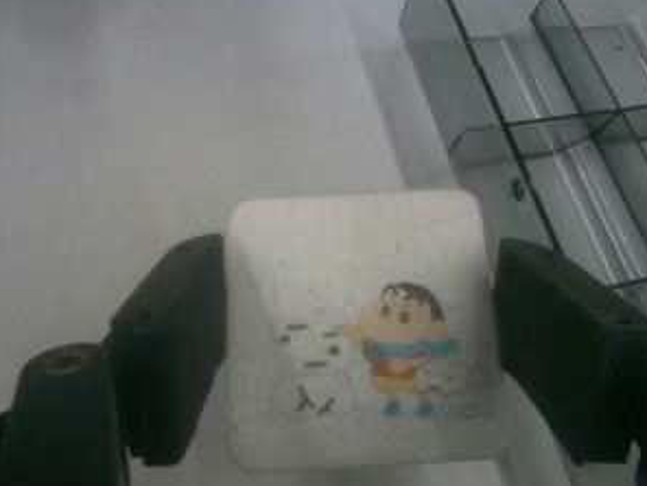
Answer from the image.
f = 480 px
**Question:** How wide does the hand have to open to take the white square block? Report lengths in cm. Return JSON.
**Answer:** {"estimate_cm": 4.9}

**Question:** Estimate the camera's range to the white square block. Report lengths in cm. Return JSON.
**Answer:** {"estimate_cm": 8.4}

